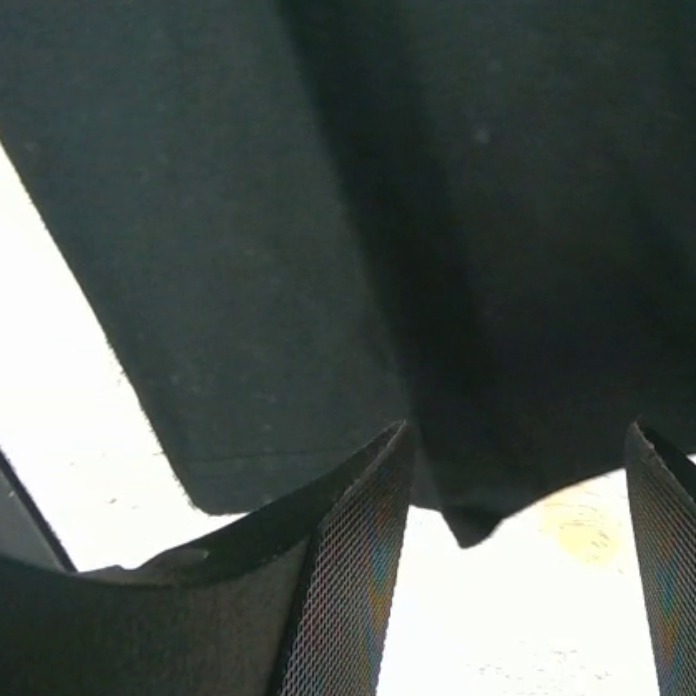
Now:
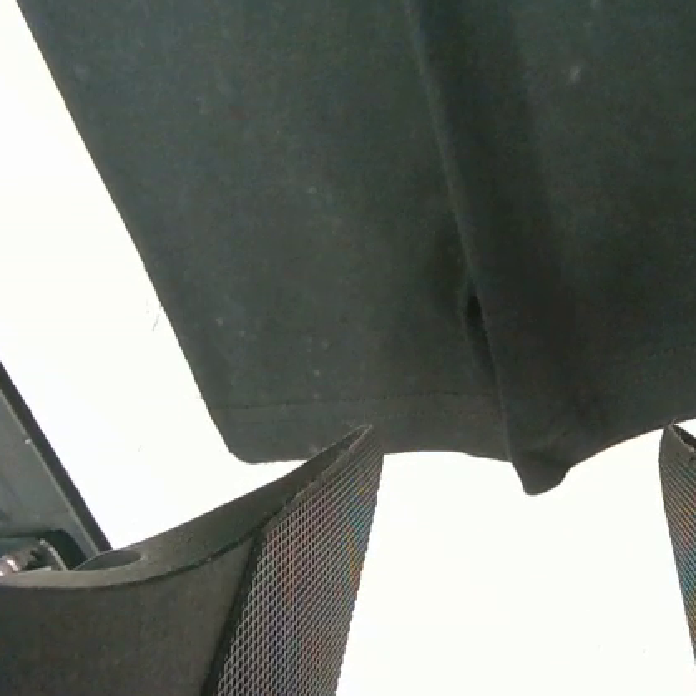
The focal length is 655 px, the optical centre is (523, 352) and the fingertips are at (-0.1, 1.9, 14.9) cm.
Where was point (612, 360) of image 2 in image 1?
[539, 409]
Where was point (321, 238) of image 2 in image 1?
[262, 298]
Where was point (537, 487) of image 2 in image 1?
[470, 539]
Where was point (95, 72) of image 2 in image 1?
[44, 147]
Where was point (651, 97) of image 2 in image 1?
[557, 154]
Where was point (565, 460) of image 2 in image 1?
[496, 512]
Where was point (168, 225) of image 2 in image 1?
[121, 287]
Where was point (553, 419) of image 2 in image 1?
[482, 472]
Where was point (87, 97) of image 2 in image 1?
[38, 170]
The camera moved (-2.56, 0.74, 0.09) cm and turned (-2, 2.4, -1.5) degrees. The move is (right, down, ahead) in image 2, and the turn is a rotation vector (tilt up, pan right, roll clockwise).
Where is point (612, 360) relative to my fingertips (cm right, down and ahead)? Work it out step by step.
Same point in image 1: (539, 409)
Lens distortion: small
With the camera's turn undone = (539, 409) rotated by (2, -2.4, 1.5) degrees = (510, 386)
Disparity in x = 510 − 612 = -102 px
Pixels from centre = 510 − 523 = -13 px
Depth = (focal length × move right − pixels from centre × move ahead) / disparity = (655 × (-2.56) − (-13) × 0.09) / (-102) = (-1676.8 − (-1.17)) / (-102) = -1675.63 / (-102) = 16.4 cm
Right of the camera = (x − centre x) × depth / focal length = (612 − 523) × 16.4 / 655 = 2.2 cm
Down from the camera = (y − centre y) × depth / focal length = (360 − 352) × 16.4 / 655 = 0.2 cm
From the fingertips = (right, down, depth) − fingertips = (2.2, 0.2, 16.4) − (-0.1, 1.9, 14.9) = (2.3, -1.7, 1.5) cm
Is that point where the fingertips would close? no
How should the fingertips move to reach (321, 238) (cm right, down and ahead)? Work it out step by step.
Same point in image 1: (262, 298)
Lens distortion: small
With the camera's turn undone = (262, 298) rotated by (2, -2.4, 1.5) degrees = (230, 266)
Disparity in x = 230 − 321 = -91 px
Pixels from centre = 230 − 523 = -293 px
Depth = (focal length × move right − pixels from centre × move ahead) / disparity = (655 × (-2.56) − (-293) × 0.09) / (-91) = (-1676.8 − (-26.37)) / (-91) = -1650.43 / (-91) = 18.1 cm
Right of the camera = (x − centre x) × depth / focal length = (321 − 523) × 18.1 / 655 = -5.6 cm
Down from the camera = (y − centre y) × depth / focal length = (238 − 352) × 18.1 / 655 = -3.2 cm
From the fingertips = (right, down, depth) − fingertips = (-5.6, -3.2, 18.1) − (-0.1, 1.9, 14.9) = (-5.5, -5.1, 3.2) cm
Is that point where the fingertips would close? no
